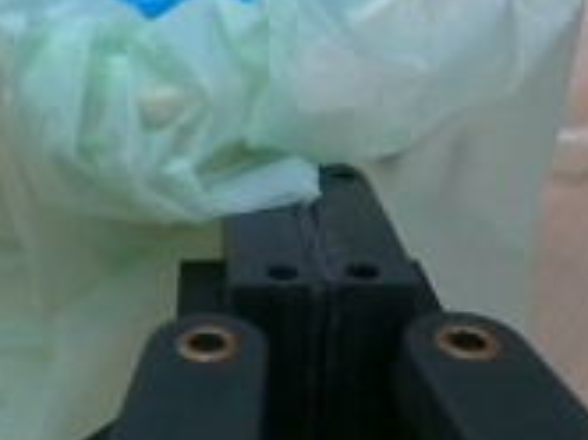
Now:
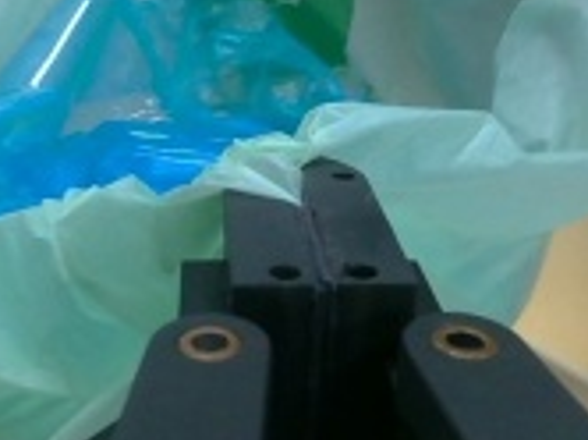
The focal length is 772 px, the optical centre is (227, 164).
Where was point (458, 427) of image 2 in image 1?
on the gripper
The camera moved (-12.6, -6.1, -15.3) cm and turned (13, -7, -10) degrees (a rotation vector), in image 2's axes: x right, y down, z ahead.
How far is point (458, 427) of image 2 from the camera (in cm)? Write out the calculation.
Same point in image 1: it moves with the camera, so can't triangulate
Depth ≈ 6.0 cm
